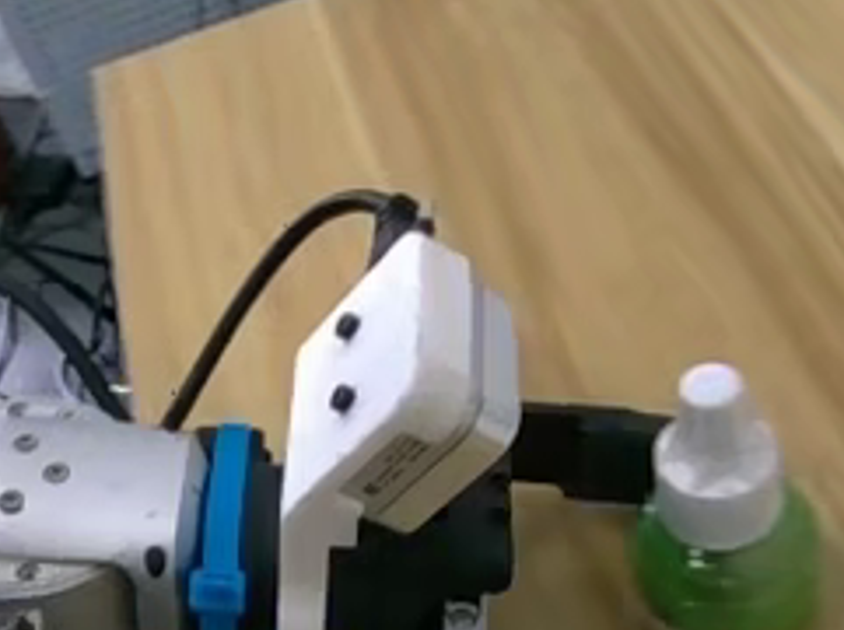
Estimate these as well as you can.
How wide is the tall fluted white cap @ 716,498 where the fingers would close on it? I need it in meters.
0.027m
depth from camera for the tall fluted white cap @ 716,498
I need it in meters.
0.306m
